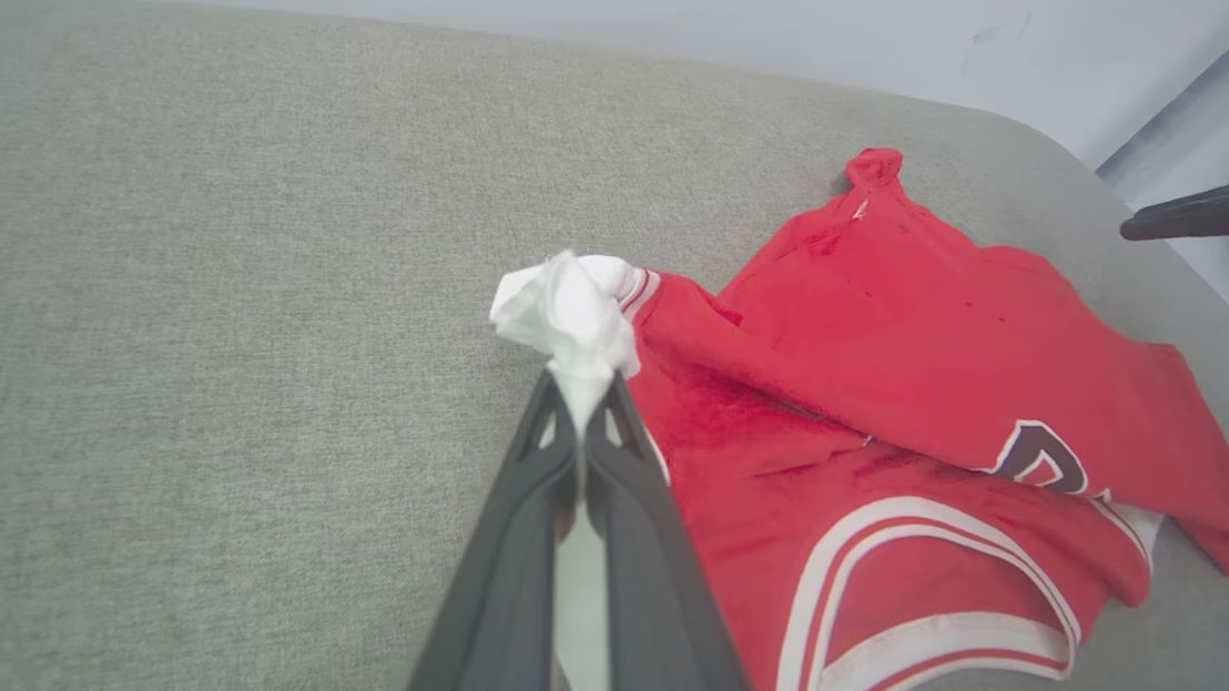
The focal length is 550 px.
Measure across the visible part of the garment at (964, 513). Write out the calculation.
Physical size ≈ 23.9 cm
Edge pixels: (802, 215), (1054, 677)
Apparent size = √((1054 - 802)² + (677 - 215)²) = 526 px
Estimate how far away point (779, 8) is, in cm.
63.2
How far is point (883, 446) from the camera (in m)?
0.24
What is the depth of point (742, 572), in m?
0.19
